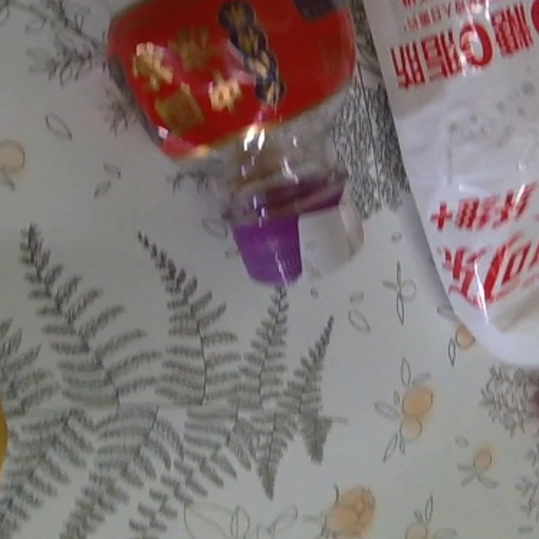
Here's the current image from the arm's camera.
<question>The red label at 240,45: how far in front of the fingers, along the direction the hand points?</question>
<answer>approximately 4.0 centimeters</answer>
